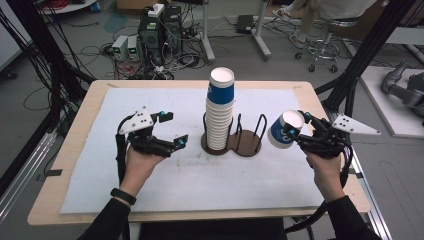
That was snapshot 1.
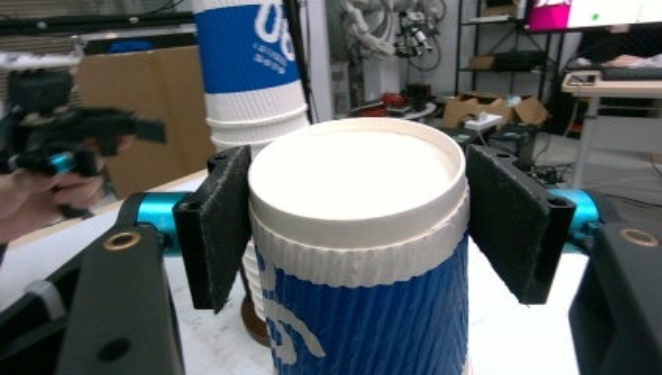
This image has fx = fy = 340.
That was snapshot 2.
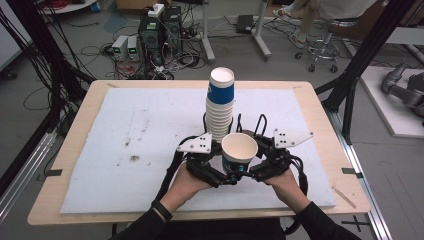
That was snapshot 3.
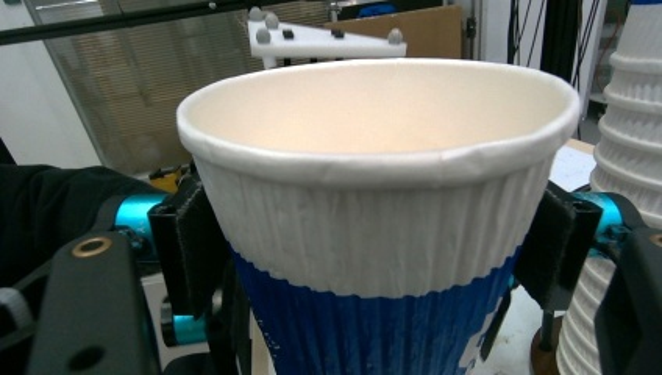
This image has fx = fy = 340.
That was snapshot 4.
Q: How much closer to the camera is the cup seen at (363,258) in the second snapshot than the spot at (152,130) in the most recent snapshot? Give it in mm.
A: 2048
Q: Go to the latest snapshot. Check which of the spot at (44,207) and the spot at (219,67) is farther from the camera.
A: spot at (219,67)
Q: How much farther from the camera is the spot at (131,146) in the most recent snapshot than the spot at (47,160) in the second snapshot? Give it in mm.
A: 1862
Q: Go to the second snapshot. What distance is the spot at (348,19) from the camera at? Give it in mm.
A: 2779
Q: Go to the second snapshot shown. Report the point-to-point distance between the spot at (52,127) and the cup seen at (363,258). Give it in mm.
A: 364
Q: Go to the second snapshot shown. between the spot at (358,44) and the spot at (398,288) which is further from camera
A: spot at (358,44)
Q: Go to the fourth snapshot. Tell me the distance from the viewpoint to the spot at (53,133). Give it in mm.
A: 1976
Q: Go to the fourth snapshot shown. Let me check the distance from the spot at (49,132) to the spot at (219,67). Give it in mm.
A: 1050
